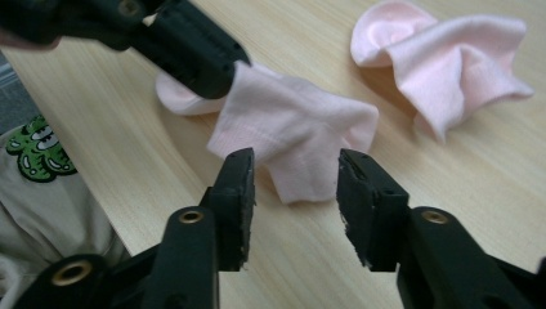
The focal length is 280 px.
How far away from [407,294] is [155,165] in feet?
0.503

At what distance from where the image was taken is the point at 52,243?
9.34 inches

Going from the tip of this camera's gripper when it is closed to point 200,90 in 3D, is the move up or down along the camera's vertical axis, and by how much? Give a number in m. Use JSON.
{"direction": "up", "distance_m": 0.032}

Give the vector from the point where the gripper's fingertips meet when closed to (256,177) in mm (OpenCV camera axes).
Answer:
(-18, 7, 57)

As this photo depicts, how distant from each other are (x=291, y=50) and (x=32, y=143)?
238mm

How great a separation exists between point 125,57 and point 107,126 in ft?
0.208

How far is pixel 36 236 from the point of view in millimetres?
232

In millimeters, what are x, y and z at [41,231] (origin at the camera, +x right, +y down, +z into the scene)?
(-194, 65, 234)

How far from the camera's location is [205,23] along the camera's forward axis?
0.305ft

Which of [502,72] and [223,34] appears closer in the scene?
[223,34]

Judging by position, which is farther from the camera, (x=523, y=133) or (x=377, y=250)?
(x=523, y=133)

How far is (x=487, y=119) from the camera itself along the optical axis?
0.607 feet

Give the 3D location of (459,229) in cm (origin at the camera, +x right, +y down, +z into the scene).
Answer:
(4.1, 1.7, 6.1)

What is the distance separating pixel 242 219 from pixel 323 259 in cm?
9.4

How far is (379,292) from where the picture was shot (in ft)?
0.460

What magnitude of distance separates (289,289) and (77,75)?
21.1 centimetres

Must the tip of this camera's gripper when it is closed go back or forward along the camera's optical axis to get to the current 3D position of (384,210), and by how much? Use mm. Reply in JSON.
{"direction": "back", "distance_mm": 45}

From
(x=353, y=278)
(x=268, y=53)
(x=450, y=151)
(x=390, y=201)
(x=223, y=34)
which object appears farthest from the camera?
(x=268, y=53)

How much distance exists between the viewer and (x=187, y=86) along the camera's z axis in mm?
119

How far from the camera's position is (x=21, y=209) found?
0.755 ft

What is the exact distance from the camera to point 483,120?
18.4 cm

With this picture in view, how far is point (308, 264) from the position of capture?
0.147m

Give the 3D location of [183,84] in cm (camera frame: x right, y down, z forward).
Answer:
(-3.7, -2.9, 11.8)

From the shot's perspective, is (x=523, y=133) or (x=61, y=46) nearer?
(x=523, y=133)

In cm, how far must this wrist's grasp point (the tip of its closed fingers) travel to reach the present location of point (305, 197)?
4.9

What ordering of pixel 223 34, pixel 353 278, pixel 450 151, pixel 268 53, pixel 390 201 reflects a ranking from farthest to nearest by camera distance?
pixel 268 53, pixel 450 151, pixel 353 278, pixel 223 34, pixel 390 201

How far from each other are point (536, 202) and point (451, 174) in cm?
4.7
